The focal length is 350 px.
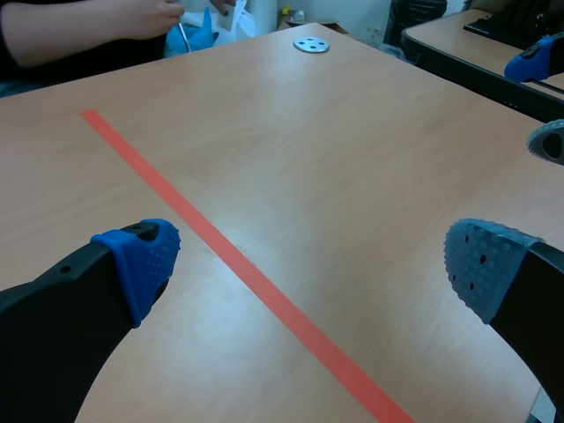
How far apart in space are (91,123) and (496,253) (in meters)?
0.514

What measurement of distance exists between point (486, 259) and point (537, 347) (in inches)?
0.90

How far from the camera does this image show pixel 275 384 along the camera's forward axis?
10.41 inches

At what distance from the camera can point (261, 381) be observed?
0.869 feet

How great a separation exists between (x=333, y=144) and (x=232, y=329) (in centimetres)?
30.2

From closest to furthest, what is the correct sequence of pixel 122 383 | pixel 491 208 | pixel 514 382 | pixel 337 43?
1. pixel 122 383
2. pixel 514 382
3. pixel 491 208
4. pixel 337 43

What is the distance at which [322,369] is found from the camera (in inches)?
10.86

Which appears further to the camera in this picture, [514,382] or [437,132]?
[437,132]

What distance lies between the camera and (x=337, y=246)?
0.365m

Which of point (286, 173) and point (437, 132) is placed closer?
point (286, 173)

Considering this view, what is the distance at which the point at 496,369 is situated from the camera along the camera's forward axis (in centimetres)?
29.0

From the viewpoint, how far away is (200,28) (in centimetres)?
176.0

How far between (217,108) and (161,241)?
0.462 m

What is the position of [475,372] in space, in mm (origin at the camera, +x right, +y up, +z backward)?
(159, -129, -287)

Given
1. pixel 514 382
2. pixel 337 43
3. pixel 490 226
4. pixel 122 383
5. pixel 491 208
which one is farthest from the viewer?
pixel 337 43

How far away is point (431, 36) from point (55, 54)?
2.655ft

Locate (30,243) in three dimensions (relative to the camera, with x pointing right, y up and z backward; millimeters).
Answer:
(-244, -24, -328)

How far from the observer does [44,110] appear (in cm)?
47.7

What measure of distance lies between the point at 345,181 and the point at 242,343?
0.243 metres

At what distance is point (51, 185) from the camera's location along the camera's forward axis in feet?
1.253

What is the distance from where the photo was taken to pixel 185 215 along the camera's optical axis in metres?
0.372

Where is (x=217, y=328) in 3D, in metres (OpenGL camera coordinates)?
(-0.057, -0.092, -0.290)

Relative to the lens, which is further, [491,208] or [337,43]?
[337,43]
